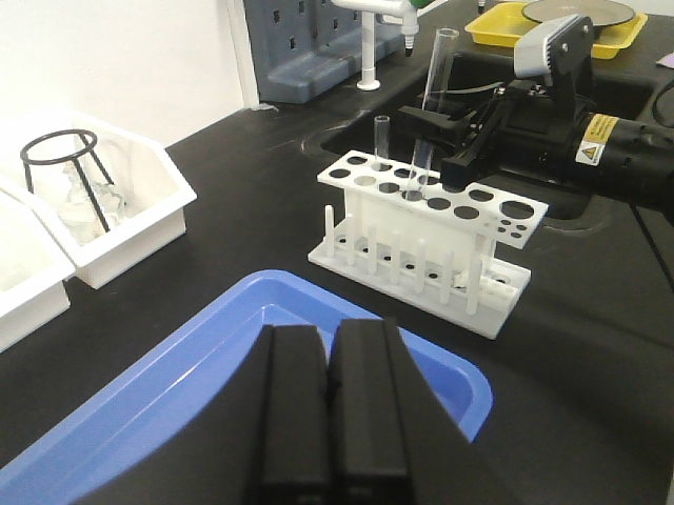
Estimate the distance between the camera and the blue tray at pixel <211, 380>.
[A] 25 cm
[B] 46 cm
Answer:
B
What's the depth to the shorter tube at pixel <381, 142>?
[A] 56 cm
[B] 31 cm
Answer:
A
What's the depth of the rack at pixel <400, 208> in this frame?
[A] 18 cm
[B] 25 cm
[C] 36 cm
[D] 52 cm
Answer:
D
Please tell me the depth of the spot at pixel <225, 75> as seen from the camera.
[A] 197 cm
[B] 91 cm
Answer:
B
